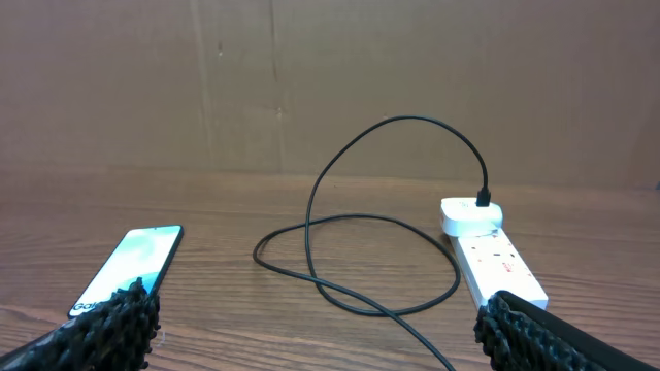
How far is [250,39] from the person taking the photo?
1.869 ft

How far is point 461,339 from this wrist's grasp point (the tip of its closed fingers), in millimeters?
264

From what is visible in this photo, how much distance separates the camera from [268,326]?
1.049 feet

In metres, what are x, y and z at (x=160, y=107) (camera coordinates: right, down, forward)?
(-0.321, -0.147, 0.641)

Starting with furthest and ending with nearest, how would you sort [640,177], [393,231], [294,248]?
1. [640,177]
2. [393,231]
3. [294,248]

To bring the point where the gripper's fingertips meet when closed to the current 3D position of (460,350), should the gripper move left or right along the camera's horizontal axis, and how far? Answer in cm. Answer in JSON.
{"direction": "right", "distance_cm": 11.8}

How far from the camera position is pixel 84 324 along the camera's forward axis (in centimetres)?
7.0

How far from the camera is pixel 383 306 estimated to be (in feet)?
1.120

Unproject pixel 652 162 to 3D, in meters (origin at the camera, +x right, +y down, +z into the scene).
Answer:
(0.546, -0.036, 0.557)

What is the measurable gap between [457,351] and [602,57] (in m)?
0.507

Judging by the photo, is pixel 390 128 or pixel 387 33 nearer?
pixel 387 33

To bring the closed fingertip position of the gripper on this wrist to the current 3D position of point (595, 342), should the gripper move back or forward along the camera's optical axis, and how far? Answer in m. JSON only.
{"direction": "back", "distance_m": 0.030}

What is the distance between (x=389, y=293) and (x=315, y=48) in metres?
0.409

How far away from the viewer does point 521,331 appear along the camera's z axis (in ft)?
0.264

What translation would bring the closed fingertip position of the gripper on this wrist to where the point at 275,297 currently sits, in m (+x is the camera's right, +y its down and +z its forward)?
(-0.054, 0.086, 0.261)

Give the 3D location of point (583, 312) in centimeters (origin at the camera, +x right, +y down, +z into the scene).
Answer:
(25.4, 12.8, 32.8)

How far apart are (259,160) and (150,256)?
0.295m

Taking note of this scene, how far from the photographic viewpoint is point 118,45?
1.984ft

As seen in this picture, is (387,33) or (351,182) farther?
(351,182)

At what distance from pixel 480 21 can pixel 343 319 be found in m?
0.479

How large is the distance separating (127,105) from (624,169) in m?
0.913

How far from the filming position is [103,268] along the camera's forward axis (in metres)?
0.389

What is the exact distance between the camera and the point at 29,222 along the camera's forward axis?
0.501m

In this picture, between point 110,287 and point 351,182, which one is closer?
point 110,287

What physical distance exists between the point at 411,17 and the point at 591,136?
360 millimetres

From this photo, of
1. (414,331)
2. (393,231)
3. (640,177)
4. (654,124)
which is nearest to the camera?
(414,331)

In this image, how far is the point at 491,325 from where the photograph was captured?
0.308 feet
